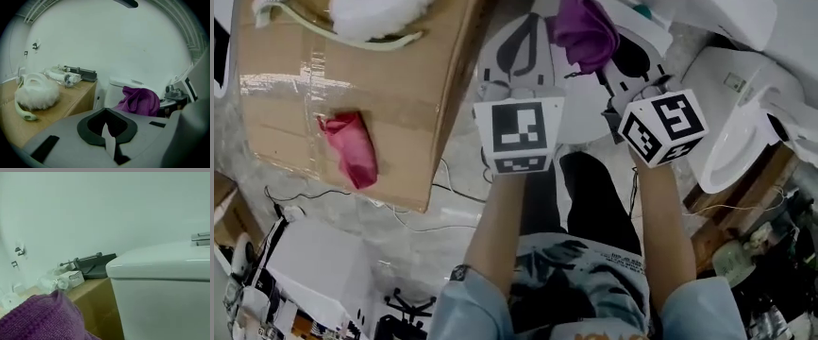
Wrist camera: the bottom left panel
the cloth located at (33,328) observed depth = 0.057 meters
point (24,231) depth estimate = 0.942 meters
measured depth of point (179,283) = 0.130 meters
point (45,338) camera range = 0.058 meters
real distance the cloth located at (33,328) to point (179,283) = 0.161 meters
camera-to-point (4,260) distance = 2.266 meters
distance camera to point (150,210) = 0.327 meters
